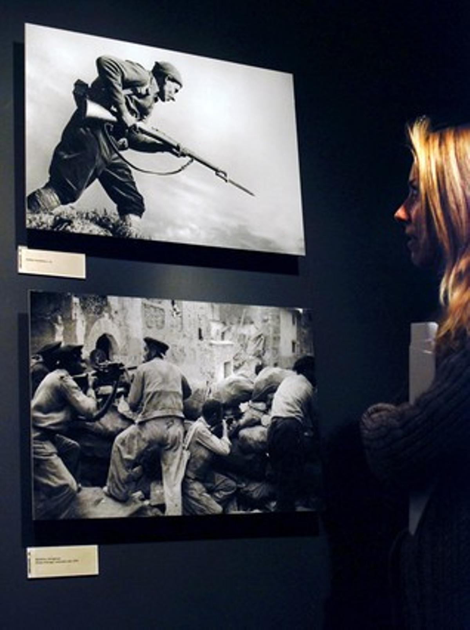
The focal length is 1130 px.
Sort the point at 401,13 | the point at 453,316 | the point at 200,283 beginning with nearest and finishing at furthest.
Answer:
the point at 453,316 → the point at 200,283 → the point at 401,13

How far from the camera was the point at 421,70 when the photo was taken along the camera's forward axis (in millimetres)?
3980

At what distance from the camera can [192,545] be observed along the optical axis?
312cm

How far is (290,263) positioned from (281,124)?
44 centimetres

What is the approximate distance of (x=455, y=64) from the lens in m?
4.06

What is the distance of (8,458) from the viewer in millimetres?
2938

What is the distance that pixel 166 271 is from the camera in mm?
3279

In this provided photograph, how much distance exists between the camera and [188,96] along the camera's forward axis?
11.2ft

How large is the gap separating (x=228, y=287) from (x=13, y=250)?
0.66 metres

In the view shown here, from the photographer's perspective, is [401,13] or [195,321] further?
[401,13]

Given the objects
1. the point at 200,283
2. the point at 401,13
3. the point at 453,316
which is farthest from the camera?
the point at 401,13

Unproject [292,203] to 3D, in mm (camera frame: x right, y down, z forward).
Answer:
(177, -341, 3471)

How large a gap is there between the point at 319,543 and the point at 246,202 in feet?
3.39

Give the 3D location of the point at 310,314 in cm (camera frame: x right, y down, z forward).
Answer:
(23, 0, 343)

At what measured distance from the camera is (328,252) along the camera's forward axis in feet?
11.8

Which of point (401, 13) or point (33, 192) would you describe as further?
point (401, 13)

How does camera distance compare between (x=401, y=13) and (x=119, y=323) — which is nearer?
(x=119, y=323)

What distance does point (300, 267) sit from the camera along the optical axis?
11.6 ft

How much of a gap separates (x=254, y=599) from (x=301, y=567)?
18 cm

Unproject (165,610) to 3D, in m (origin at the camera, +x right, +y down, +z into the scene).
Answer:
(-0.19, 0.80, 3.04)

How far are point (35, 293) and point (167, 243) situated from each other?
442 millimetres

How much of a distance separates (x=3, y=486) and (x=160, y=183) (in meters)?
0.97

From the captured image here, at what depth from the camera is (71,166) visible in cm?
312
